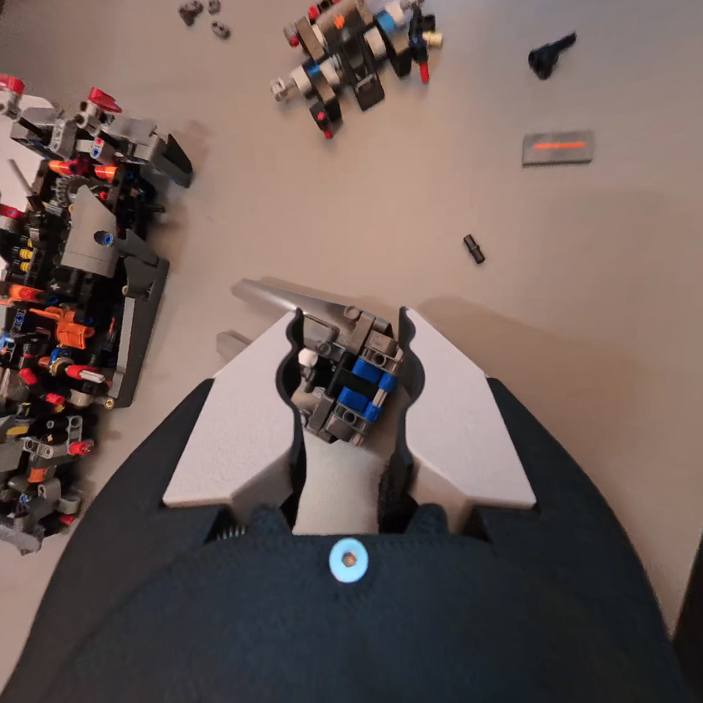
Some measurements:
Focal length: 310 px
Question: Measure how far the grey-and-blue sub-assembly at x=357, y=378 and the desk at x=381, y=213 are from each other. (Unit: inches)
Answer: ~3.9 inches.

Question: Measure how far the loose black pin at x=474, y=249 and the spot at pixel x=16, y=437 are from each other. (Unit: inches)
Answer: ~10.7 inches.

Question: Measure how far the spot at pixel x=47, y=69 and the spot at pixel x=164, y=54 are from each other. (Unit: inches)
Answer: ~4.6 inches.

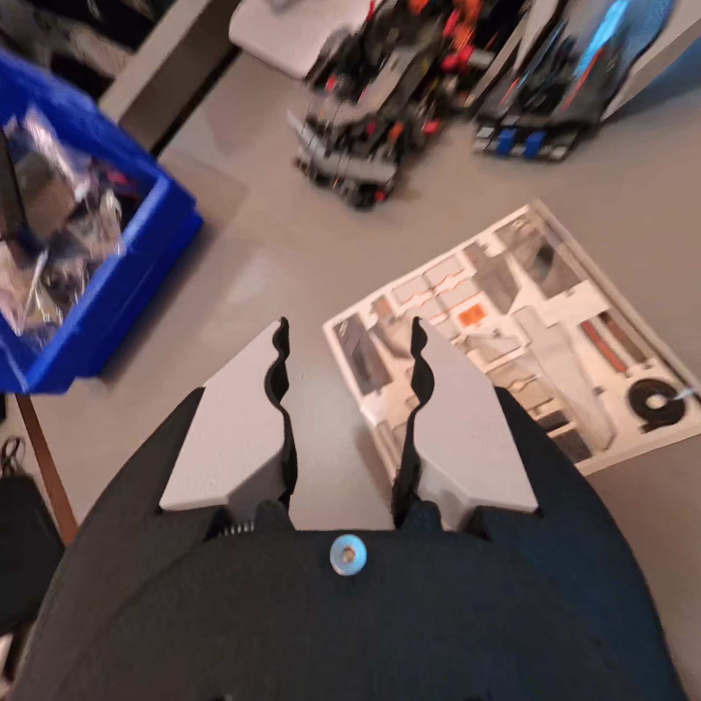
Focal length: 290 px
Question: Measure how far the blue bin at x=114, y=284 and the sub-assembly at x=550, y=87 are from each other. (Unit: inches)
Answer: ~13.1 inches.

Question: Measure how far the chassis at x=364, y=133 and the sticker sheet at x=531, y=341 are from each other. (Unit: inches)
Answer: ~7.5 inches.

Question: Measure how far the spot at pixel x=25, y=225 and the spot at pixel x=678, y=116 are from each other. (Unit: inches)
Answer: ~18.5 inches.

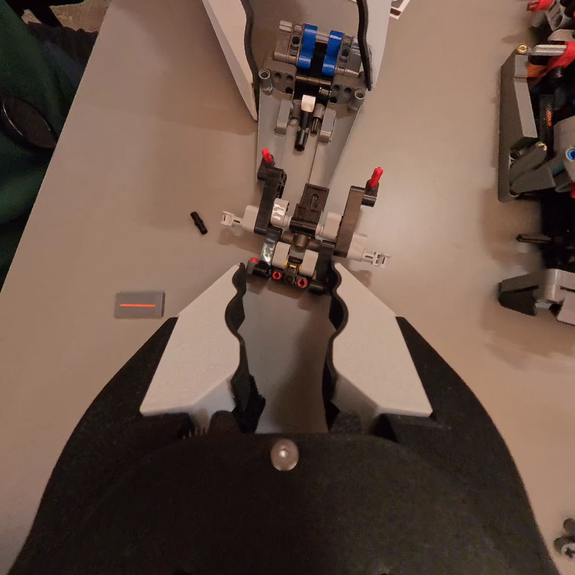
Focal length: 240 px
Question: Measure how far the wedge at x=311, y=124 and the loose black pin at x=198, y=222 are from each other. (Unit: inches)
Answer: ~4.1 inches.

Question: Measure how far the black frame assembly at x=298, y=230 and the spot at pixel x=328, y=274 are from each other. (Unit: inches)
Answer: ~1.2 inches.

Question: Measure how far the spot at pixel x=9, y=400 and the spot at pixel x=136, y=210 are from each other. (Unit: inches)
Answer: ~5.9 inches.

